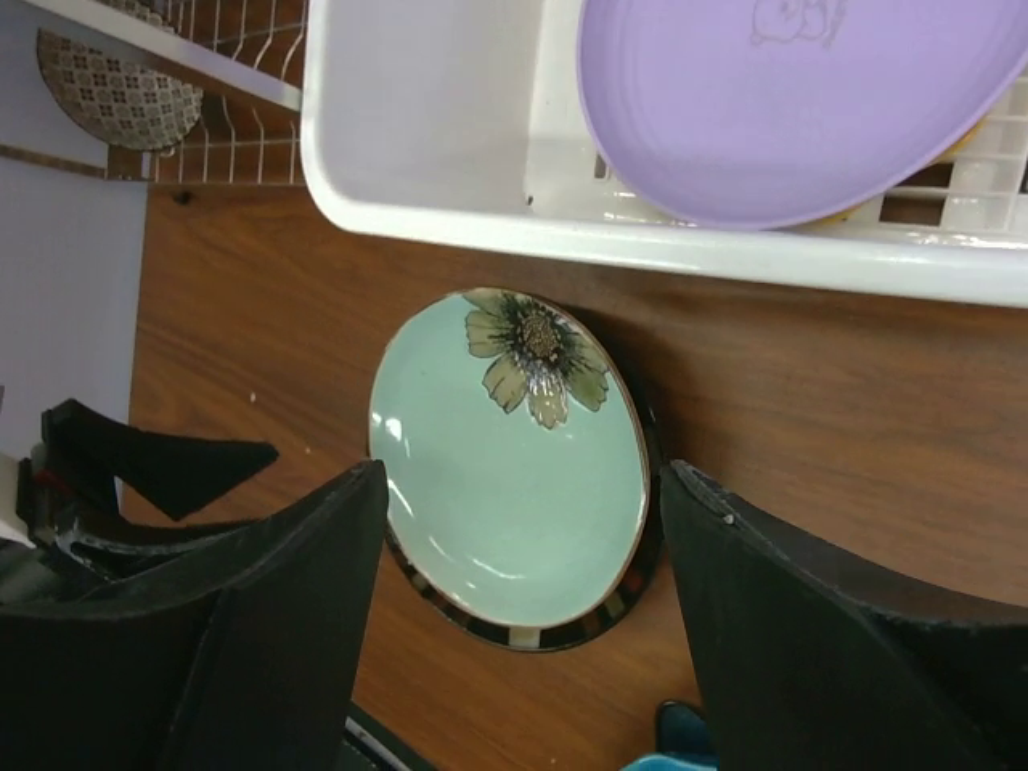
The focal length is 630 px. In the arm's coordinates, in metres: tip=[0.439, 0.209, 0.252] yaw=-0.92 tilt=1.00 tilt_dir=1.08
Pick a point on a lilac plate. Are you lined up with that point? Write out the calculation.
Lilac plate: pixel (771, 113)
Spot straight below the gripper: (752, 427)
Gap right in the picture ≈ 0.022 m
Gap up in the picture ≈ 0.143 m
Picture right, in the arm's axes = (cos(yaw), sin(yaw)) = (cos(-0.92), sin(-0.92)) = (0.606, -0.796)
Picture up, in the arm's axes = (-sin(yaw), cos(yaw)) = (0.796, 0.606)
Move = gap right × picture right + gap up × picture up = 0.022 × (0.606, -0.796) + 0.143 × (0.796, 0.606) = (0.127, 0.069) m
Goal = tip + move = (0.439, 0.209) + (0.127, 0.069) = (0.566, 0.278) m
Length of the move = √(0.127² + 0.069²) = 0.145 m
Lined up (within 0.02 m)? 0.145 ≥ 0.02, so no
